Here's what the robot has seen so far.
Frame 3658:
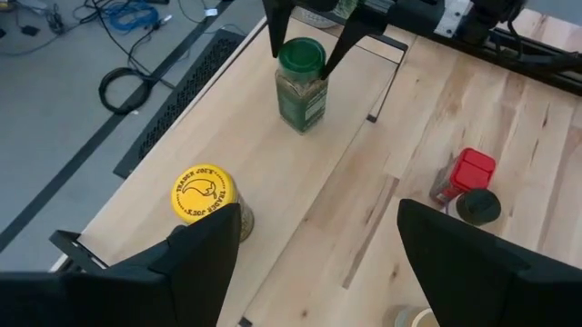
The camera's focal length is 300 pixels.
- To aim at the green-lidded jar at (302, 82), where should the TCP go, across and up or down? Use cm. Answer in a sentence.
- The end effector points straight at the green-lidded jar at (302, 82) after shifting 0.2 centimeters left and 3.5 centimeters up.
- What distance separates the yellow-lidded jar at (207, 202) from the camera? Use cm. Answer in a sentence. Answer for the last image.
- The distance between the lens and the yellow-lidded jar at (207, 202) is 21.7 centimeters.
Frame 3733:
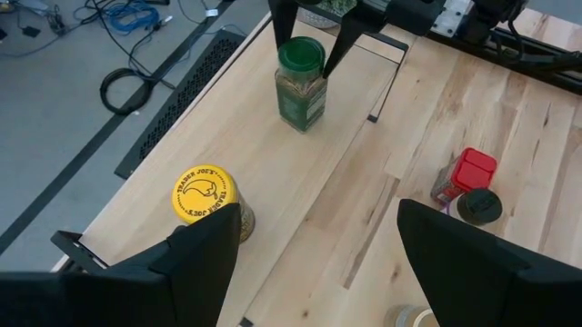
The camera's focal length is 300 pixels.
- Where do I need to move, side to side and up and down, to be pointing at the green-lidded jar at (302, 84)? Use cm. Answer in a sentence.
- Lining up the fingers on the green-lidded jar at (302, 84) means moving them 0.2 centimeters left and 3.3 centimeters up.
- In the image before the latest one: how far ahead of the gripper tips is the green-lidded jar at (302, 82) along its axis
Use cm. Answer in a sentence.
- In the gripper's forward direction, the gap from the tips to the green-lidded jar at (302, 82) measures 19.7 centimeters.
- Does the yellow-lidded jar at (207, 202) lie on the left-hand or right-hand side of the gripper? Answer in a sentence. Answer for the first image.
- Compared with the jaws, the yellow-lidded jar at (207, 202) is off to the left.
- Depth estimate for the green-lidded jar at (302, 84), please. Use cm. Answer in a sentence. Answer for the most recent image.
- In camera coordinates, the green-lidded jar at (302, 84) has a depth of 28.5 centimeters.
